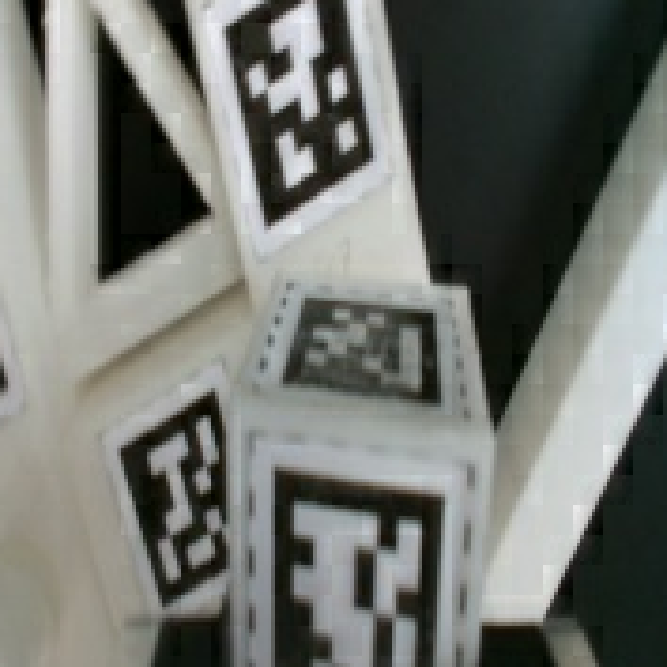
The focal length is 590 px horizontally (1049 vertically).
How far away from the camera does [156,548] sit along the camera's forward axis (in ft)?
0.513

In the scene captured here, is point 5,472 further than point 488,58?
No

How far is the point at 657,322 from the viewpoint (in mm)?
176

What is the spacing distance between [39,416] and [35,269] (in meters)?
0.022

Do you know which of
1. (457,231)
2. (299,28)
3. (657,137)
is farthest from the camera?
(457,231)

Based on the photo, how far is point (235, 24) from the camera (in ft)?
0.471

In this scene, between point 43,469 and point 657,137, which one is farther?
point 657,137

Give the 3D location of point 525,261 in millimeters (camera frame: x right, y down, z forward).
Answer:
(65, -14, 205)

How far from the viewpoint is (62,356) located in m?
0.153

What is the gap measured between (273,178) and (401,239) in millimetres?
33

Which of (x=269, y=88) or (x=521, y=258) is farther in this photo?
(x=521, y=258)

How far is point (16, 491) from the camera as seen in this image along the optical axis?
154mm

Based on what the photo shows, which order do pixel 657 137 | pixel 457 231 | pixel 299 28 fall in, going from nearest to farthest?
pixel 299 28 < pixel 657 137 < pixel 457 231

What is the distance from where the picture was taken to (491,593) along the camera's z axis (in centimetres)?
19.1

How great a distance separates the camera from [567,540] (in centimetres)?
18.7

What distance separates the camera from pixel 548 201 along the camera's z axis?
7.96 inches

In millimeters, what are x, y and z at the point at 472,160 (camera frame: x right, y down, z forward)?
(46, -32, 200)

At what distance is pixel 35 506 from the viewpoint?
0.155m

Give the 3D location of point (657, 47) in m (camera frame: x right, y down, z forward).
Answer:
(0.103, -0.051, 0.195)

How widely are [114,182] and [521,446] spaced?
0.144 meters

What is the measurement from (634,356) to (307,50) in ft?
0.356

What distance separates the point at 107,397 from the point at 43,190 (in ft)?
0.115

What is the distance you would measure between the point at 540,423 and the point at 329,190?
8.5cm
